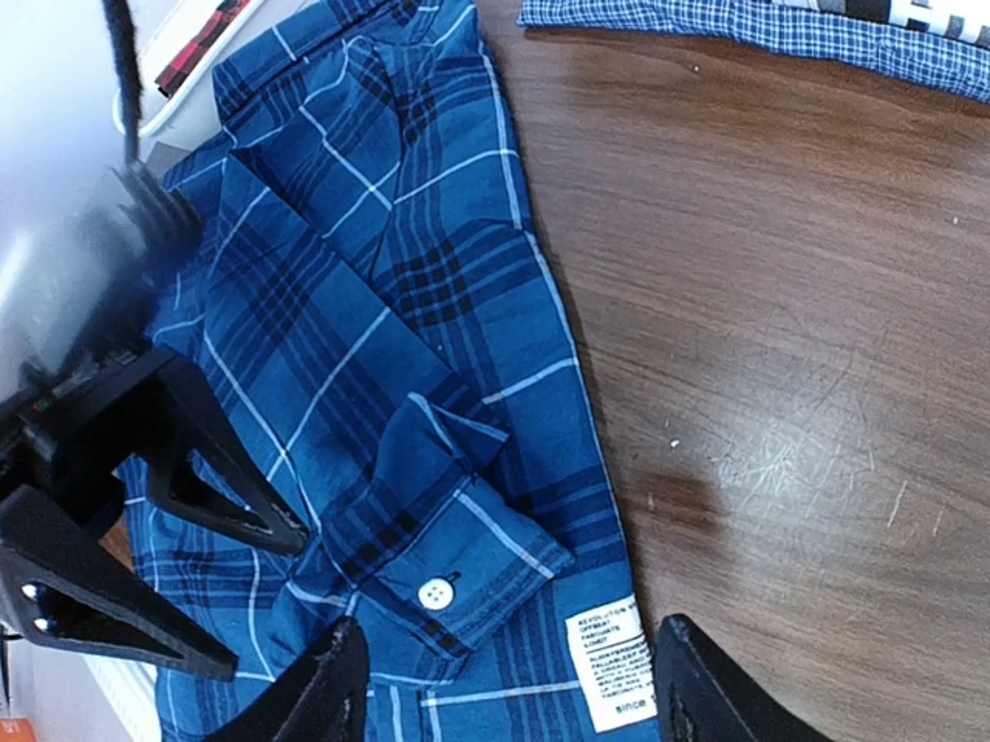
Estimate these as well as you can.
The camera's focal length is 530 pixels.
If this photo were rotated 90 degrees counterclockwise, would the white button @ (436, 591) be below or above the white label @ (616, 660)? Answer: below
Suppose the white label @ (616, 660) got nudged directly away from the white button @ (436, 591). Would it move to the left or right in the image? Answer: right
